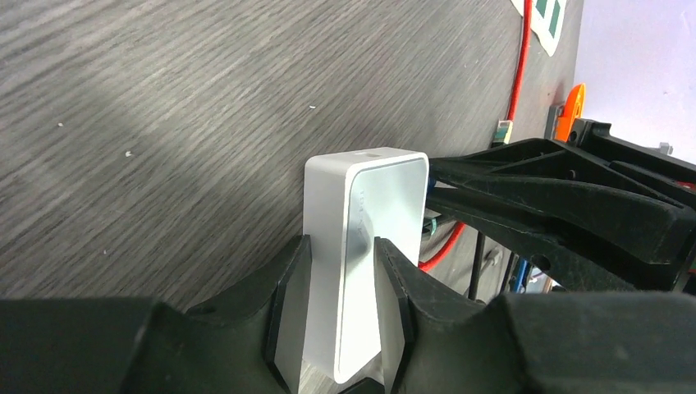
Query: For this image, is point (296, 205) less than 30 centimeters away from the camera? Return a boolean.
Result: True
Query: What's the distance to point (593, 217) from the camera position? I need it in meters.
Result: Close to 0.165 meters.
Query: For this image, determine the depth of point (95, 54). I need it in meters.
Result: Looks like 0.079 meters.
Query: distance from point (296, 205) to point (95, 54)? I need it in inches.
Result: Around 3.2 inches.
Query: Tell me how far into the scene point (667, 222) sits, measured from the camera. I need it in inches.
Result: Close to 5.6 inches.
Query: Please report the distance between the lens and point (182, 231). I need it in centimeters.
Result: Its depth is about 10.5 centimeters.
